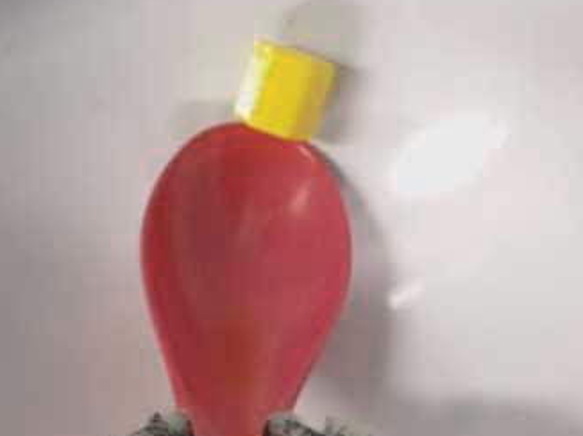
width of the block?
The real-world width of the block is close to 1.6 centimetres.

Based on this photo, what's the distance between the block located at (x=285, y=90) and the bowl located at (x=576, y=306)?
A straight line from the block to the bowl would be 6.2 centimetres long.

